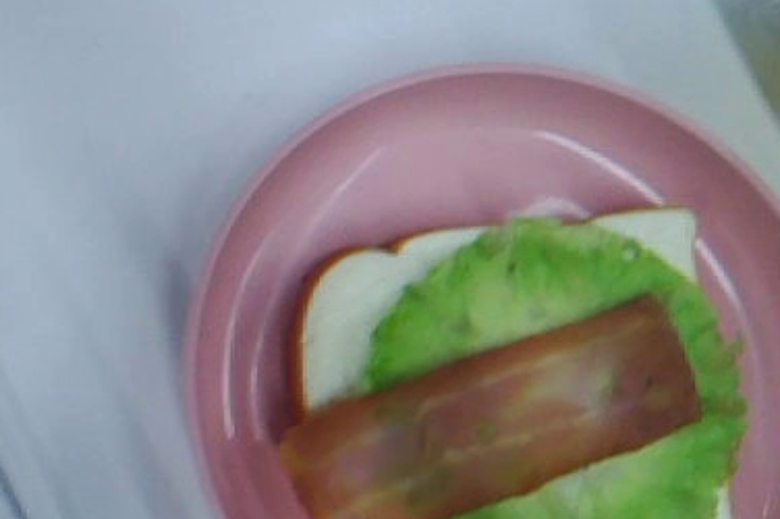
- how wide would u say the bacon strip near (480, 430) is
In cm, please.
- 4.3 cm
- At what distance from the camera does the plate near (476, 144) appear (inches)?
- 13.3 in
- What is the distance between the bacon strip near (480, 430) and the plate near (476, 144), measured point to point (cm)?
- 10.1 cm
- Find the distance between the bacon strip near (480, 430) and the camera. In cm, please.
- 29.8 cm
